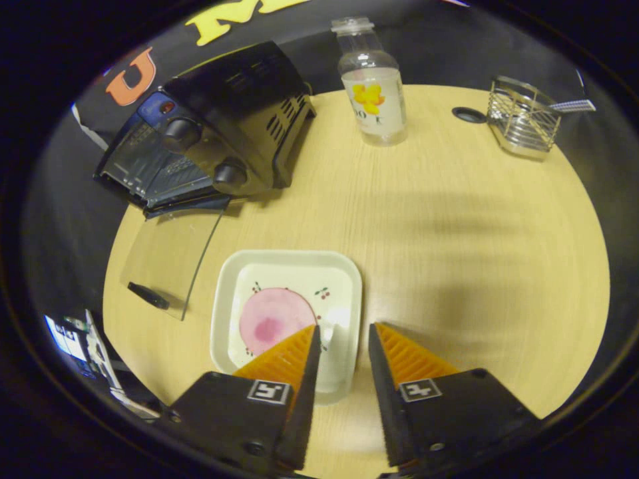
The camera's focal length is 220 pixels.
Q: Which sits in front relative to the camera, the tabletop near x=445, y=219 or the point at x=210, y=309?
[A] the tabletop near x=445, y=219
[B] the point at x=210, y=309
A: A
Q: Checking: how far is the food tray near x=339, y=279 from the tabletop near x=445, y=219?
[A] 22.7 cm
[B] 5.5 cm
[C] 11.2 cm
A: C
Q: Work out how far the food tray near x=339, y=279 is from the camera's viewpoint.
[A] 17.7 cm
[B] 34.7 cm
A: A
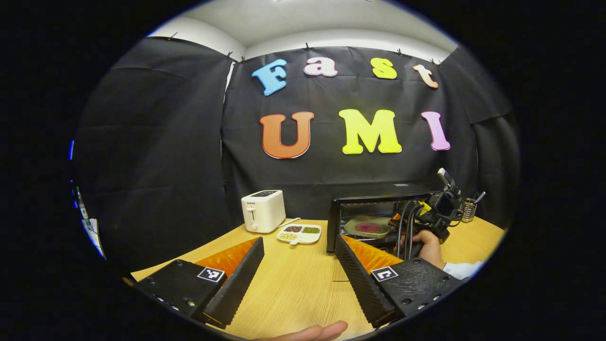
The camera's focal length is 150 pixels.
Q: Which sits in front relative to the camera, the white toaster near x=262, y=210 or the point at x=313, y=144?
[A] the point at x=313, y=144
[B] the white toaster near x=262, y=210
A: B
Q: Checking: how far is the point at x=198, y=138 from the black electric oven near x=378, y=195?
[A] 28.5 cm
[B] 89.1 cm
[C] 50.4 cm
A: B
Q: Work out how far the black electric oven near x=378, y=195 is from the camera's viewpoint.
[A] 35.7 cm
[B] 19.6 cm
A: A
